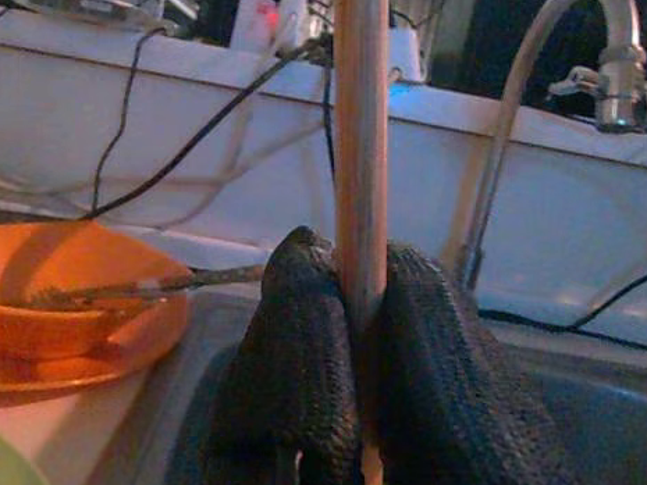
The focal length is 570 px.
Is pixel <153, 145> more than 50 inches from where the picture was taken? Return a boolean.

false

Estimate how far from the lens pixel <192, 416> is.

14.7 inches

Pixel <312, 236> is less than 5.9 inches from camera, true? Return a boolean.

true

